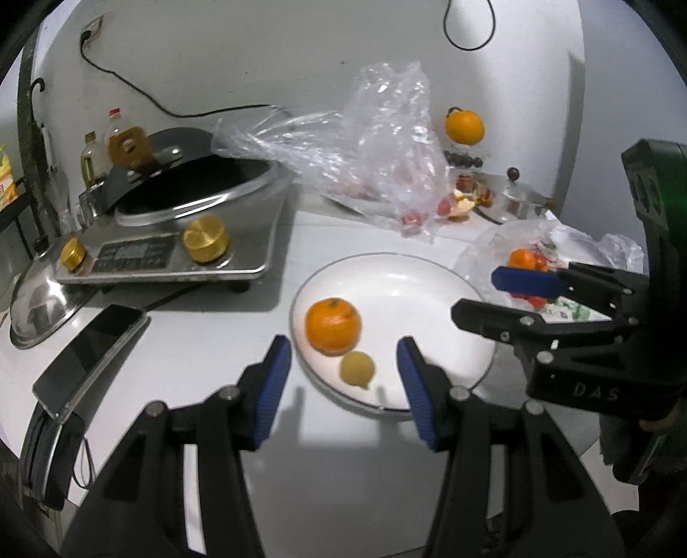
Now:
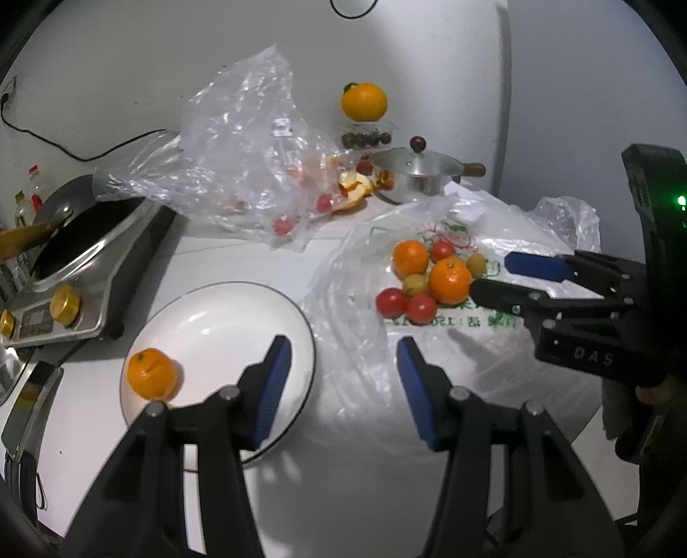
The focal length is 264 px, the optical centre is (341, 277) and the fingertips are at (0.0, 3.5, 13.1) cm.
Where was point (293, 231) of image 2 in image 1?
[423, 225]
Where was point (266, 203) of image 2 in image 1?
[404, 196]
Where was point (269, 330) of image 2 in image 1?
[447, 304]
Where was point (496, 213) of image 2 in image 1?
[577, 240]
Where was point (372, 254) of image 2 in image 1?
[496, 255]
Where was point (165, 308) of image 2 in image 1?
[329, 266]
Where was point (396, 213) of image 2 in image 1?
[506, 226]
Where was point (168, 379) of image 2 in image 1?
[351, 333]
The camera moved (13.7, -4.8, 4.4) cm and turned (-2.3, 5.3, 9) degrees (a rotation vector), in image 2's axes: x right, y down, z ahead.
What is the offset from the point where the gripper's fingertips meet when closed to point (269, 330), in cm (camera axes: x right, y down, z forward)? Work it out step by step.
In image 1: (447, 304)
Lens distortion: small
With the camera's turn undone = (447, 304) rotated by (2.3, -5.3, -9) degrees = (421, 278)
Parallax in x = 421 - 269 = 152 px
Pixels from centre = 421 - 341 = 80 px
Depth = (focal length × move right - pixels from centre × move ahead) / parallax = (264 × 13.7 - 80 × 4.4) / 152 = (3616.8 - 352) / 152 = 3264.8 / 152 = 21.5 cm
Right of the camera ≈ -6.1 cm
Down from the camera ≈ 4.5 cm
Offset = (right, down, depth) - fingertips = (-6.1, 4.5, 21.5) - (0.0, 3.5, 13.1) = (-6.1, 1.0, 8.4) cm
Is that point where the fingertips would close? no
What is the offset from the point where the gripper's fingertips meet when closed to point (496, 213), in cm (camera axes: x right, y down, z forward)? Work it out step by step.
In image 1: (577, 240)
Lens distortion: too large to triangulate
Estimated depth ≈ 25.8 cm
Right of the camera ≈ 17.8 cm
Down from the camera ≈ -7.3 cm
Offset = (right, down, depth) - fingertips = (17.8, -7.3, 25.8) - (0.0, 3.5, 13.1) = (17.8, -10.8, 12.7) cm
Is that point where the fingertips would close? no
